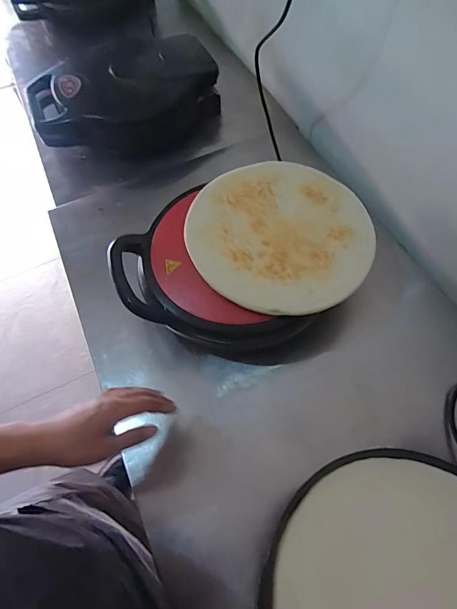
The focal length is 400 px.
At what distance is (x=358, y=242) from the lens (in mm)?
619

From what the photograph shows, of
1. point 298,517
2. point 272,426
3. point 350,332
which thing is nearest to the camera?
point 298,517

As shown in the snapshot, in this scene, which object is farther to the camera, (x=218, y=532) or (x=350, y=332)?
(x=350, y=332)

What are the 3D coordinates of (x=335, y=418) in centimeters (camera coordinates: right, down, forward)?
(16.0, 17.0, 59.4)

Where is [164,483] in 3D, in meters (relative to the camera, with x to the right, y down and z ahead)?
(-0.112, 0.313, 0.696)

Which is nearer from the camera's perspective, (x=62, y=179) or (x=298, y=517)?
(x=298, y=517)

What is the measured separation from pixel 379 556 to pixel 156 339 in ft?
1.485

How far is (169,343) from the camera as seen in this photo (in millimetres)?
708

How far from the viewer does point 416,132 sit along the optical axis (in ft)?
2.405

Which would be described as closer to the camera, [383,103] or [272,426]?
[272,426]

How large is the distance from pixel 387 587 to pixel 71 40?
5.179ft

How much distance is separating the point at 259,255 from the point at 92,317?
1.105 ft

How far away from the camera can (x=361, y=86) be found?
74.1 cm

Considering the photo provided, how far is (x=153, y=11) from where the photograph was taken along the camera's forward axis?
4.376 ft

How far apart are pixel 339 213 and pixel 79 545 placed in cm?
56.6

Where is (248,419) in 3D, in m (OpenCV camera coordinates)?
(0.030, 0.179, 0.618)

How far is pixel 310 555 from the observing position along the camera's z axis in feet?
1.512

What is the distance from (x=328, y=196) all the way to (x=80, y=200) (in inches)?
21.73

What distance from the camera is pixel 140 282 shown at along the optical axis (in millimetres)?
688

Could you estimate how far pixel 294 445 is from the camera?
23.55 inches

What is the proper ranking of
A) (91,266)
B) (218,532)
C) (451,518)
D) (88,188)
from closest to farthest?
(451,518) < (218,532) < (91,266) < (88,188)

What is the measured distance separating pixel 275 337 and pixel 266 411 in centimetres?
12.3

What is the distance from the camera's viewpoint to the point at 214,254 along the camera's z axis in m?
0.615
